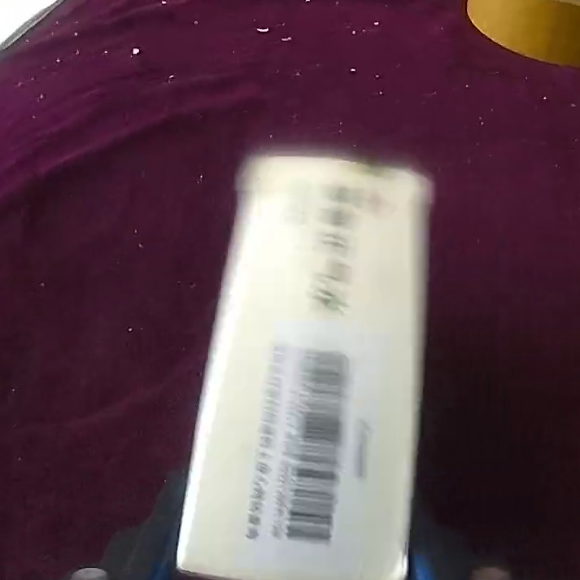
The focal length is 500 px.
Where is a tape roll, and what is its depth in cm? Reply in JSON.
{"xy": [549, 3], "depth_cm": 20.2}
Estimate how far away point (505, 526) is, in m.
0.14
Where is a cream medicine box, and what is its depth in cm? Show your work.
Pixel: (310, 407)
Endpoints: (209, 361), (420, 391)
Span in pixels = √((420 − 209)² + (391 − 361)²) = 213 px
Physical span ≈ 4.4 cm
Distance = focal length × physical span / span in pixels = 500 × 4.4 / 213 = 10.3 cm
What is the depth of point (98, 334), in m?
0.19
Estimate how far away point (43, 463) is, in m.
0.17
